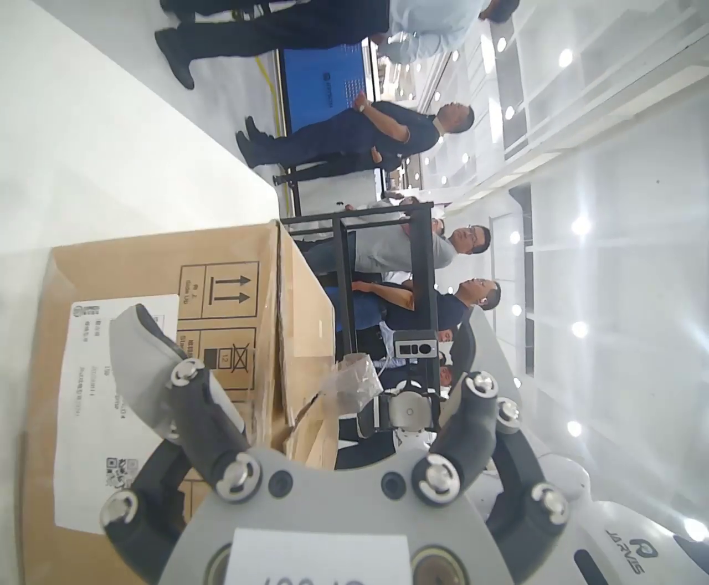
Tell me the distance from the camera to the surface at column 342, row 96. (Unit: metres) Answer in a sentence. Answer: The surface at column 342, row 96 has a depth from the camera of 2.77 metres.
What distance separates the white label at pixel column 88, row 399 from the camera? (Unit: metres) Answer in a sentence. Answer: The camera sees the white label at pixel column 88, row 399 at a depth of 0.14 metres.
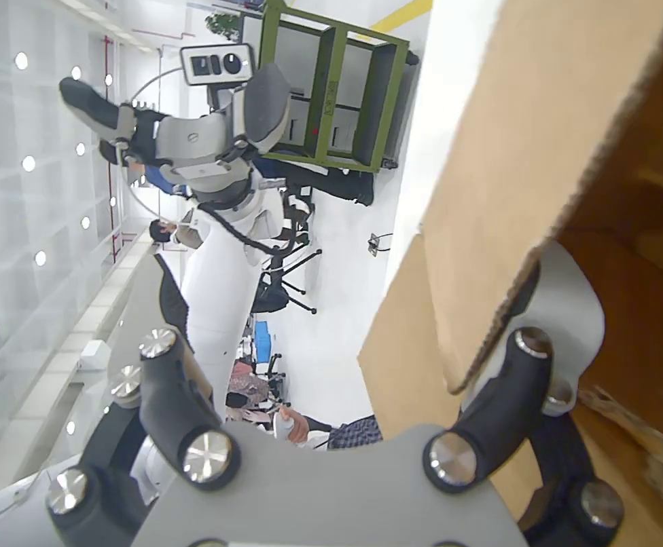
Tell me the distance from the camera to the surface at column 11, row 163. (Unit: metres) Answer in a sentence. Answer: The surface at column 11, row 163 has a depth from the camera of 4.08 metres.
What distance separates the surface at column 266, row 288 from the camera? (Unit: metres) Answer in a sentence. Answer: The camera sees the surface at column 266, row 288 at a depth of 3.04 metres.
